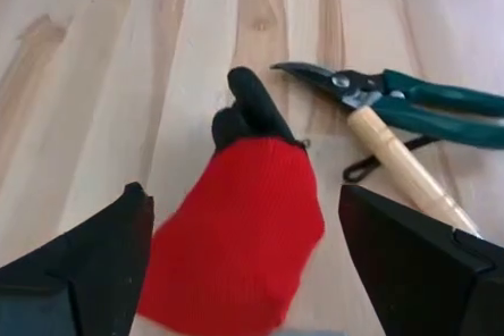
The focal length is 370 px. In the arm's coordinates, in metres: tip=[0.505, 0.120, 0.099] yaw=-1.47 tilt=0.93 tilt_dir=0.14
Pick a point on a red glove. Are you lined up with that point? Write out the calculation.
Red glove: pixel (240, 223)
Where the gripper would land, going straight down: (253, 251)
Gap right in the picture ≈ -0.005 m
Gap up in the picture ≈ 0.012 m
Picture right, in the arm's axes = (cos(yaw), sin(yaw)) = (cos(-1.47), sin(-1.47)) = (0.101, -0.995)
Picture up, in the arm's axes = (-sin(yaw), cos(yaw)) = (0.995, 0.101)
Move = gap right × picture right + gap up × picture up = -0.005 × (0.101, -0.995) + 0.012 × (0.995, 0.101) = (0.011, 0.006) m
Target = tip + move = (0.505, 0.120) + (0.011, 0.006) = (0.516, 0.126) m
Distance to move = √(0.011² + 0.006²) = 0.013 m
Lined up (within 0.02 m)? 0.013 < 0.02, so yes
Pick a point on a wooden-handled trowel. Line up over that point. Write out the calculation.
Wooden-handled trowel: pixel (409, 167)
Where the gripper would land, going straight down: (253, 251)
Gap right in the picture ≈ 0.093 m
Gap up in the picture ≈ 0.058 m
Picture right, in the arm's axes = (cos(yaw), sin(yaw)) = (cos(-1.47), sin(-1.47)) = (0.101, -0.995)
Picture up, in the arm's axes = (-sin(yaw), cos(yaw)) = (0.995, 0.101)
Move = gap right × picture right + gap up × picture up = 0.093 × (0.101, -0.995) + 0.058 × (0.995, 0.101) = (0.067, -0.087) m
Target = tip + move = (0.505, 0.120) + (0.067, -0.087) = (0.572, 0.033) m
Distance to move = √(0.067² + (-0.087)²) = 0.110 m
Lined up already (within 0.02 m)? 0.110 ≥ 0.02, so no
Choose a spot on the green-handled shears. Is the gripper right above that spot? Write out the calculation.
Green-handled shears: pixel (450, 126)
Where the gripper would land, going straight down: (253, 251)
Gap right in the picture ≈ 0.126 m
Gap up in the picture ≈ 0.086 m
Picture right, in the arm's axes = (cos(yaw), sin(yaw)) = (cos(-1.47), sin(-1.47)) = (0.101, -0.995)
Picture up, in the arm's axes = (-sin(yaw), cos(yaw)) = (0.995, 0.101)
Move = gap right × picture right + gap up × picture up = 0.126 × (0.101, -0.995) + 0.086 × (0.995, 0.101) = (0.098, -0.117) m
Target = tip + move = (0.505, 0.120) + (0.098, -0.117) = (0.603, 0.003) m
Distance to move = √(0.098² + (-0.117)²) = 0.153 m
Lined up (within 0.02 m)? 0.153 ≥ 0.02, so no
